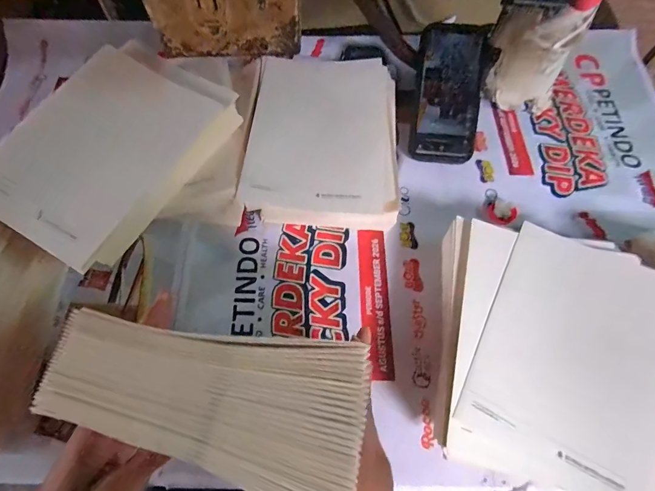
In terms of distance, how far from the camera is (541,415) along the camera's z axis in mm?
360

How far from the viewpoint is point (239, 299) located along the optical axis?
41.6cm

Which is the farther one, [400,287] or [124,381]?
[400,287]

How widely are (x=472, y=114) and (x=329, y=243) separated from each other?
0.828 feet

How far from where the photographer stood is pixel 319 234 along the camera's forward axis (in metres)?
0.45

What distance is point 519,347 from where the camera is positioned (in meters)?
0.39

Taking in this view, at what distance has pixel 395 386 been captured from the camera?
0.39 meters

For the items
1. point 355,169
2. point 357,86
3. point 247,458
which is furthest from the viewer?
point 357,86

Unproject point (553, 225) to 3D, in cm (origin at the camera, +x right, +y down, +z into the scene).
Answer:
(27.6, -2.5, 47.3)

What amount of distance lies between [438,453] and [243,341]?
276 mm

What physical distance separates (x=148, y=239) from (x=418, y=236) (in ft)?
1.07

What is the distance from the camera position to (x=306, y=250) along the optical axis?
0.44 meters

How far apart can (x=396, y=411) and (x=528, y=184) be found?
1.093 ft

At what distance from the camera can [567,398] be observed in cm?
35.9

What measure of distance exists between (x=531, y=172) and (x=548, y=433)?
12.41 inches

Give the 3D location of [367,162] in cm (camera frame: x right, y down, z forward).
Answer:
(4.4, -9.5, 42.3)

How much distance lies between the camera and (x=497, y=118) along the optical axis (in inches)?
20.87

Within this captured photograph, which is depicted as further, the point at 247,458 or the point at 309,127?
the point at 309,127

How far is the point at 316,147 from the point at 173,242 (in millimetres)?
205

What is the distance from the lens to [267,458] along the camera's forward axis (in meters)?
0.17

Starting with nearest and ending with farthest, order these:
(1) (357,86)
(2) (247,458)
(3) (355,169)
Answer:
(2) (247,458), (3) (355,169), (1) (357,86)

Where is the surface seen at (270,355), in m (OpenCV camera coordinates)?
(-0.029, 0.055, 0.184)

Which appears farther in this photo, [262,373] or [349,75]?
[349,75]
